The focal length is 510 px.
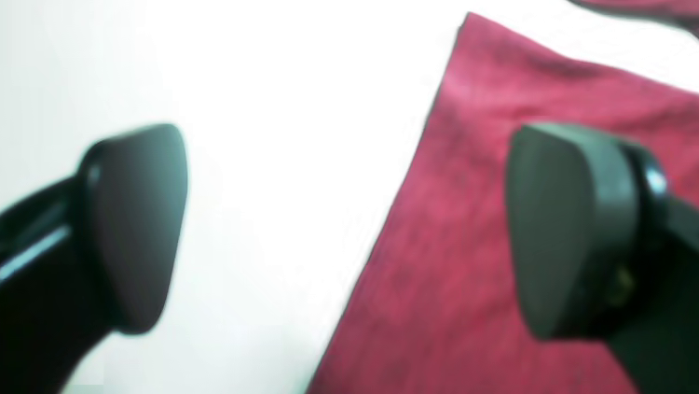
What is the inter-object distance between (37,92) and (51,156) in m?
0.03

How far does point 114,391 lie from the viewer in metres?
0.20

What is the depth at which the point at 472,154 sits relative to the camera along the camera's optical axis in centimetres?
24.5

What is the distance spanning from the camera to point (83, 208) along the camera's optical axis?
0.07 m

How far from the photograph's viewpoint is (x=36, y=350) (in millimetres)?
67

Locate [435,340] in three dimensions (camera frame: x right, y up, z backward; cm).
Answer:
(3.7, -6.1, -21.8)

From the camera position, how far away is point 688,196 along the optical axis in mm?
255

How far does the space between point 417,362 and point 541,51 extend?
172 millimetres

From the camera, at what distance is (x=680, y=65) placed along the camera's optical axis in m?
0.27

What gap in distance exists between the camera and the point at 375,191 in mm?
235

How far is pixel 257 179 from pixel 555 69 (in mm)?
165

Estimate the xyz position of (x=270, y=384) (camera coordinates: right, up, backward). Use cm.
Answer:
(-3.2, -7.7, -20.9)

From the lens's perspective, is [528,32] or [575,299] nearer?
[575,299]

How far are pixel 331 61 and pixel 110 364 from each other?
0.17 m

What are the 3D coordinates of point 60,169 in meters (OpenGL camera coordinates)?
(-0.127, 0.012, -0.222)

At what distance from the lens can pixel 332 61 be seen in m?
0.25

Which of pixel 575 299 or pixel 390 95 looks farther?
pixel 390 95

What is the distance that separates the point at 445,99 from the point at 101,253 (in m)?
0.20

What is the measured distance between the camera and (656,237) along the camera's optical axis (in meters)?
0.07

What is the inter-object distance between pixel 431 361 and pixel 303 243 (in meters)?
0.07

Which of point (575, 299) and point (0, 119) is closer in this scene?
point (575, 299)
